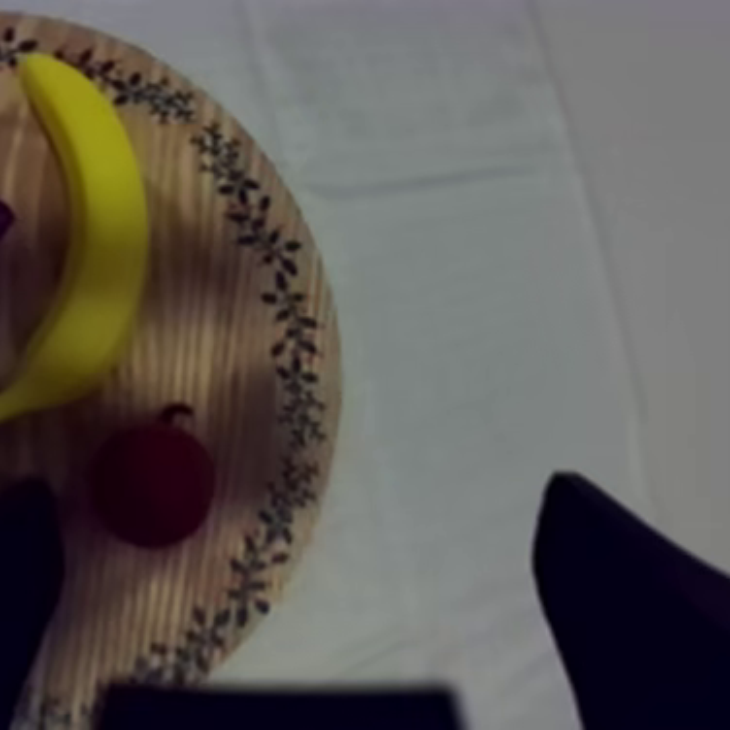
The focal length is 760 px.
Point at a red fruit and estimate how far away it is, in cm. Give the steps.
Pixel: (154, 470)
Edge pixels: (127, 432), (180, 538)
Span in pixels = √((180 − 127)² + (538 − 432)²) = 119 px
Actual span ≈ 4.3 cm
Distance from the camera = focal length × actual span / span in pixels = 760 × 4.3 / 119 = 27.5 cm
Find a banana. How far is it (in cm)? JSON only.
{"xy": [82, 334], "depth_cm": 26.4}
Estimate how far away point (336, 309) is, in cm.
34.9
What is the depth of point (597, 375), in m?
0.43
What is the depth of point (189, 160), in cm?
31.2
